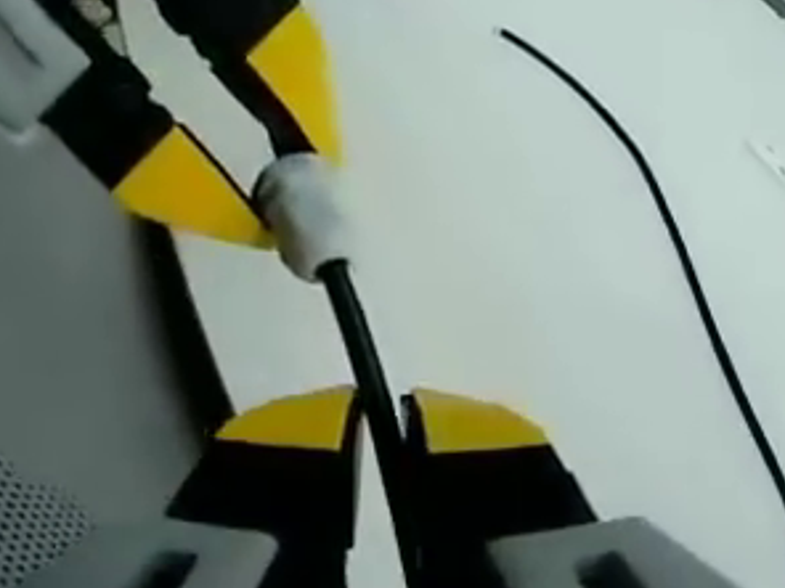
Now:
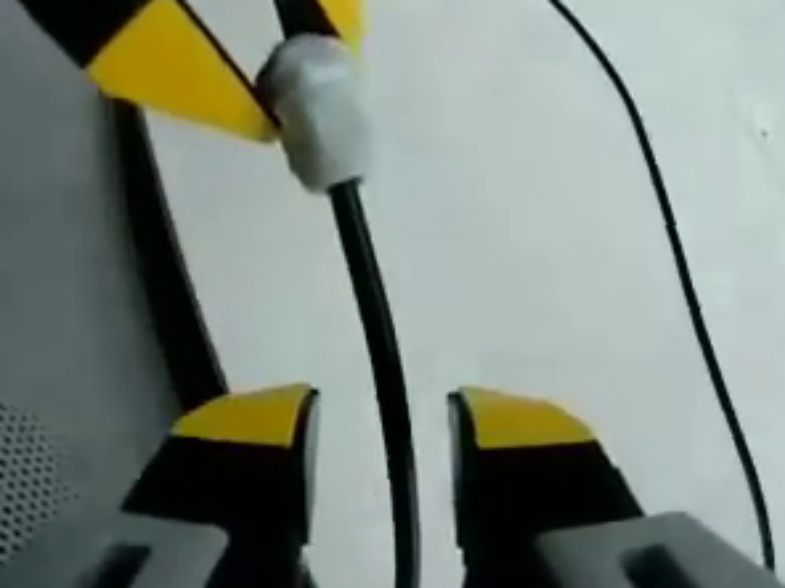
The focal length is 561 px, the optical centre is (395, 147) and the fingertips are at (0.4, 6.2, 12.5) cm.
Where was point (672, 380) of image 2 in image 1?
[693, 402]
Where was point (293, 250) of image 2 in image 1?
[300, 306]
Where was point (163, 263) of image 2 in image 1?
[182, 320]
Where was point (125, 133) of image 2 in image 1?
[147, 222]
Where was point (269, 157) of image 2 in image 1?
[264, 255]
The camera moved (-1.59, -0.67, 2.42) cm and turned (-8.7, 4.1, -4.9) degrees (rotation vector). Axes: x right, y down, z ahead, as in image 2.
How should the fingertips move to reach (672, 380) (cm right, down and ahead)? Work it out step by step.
Match in image 1: (693, 402)
Lens distortion: too large to triangulate
Estimated depth: about 29.9 cm
Right of the camera: about 17.4 cm
Down from the camera: about 14.6 cm
From the fingertips = (right, down, depth) - fingertips = (17.4, 14.6, 29.9) - (0.4, 6.2, 12.5) = (17.0, 8.4, 17.4) cm
Would closing now pinch that exact spot? no
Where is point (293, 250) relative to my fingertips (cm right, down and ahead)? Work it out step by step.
Match in image 1: (300, 306)
Lens distortion: too large to triangulate
Estimated depth: about 26.1 cm
Right of the camera: about -4.9 cm
Down from the camera: about 4.9 cm
From the fingertips = (right, down, depth) - fingertips = (-4.9, 4.9, 26.1) - (0.4, 6.2, 12.5) = (-5.3, -1.3, 13.6) cm
Would closing now pinch that exact spot? no
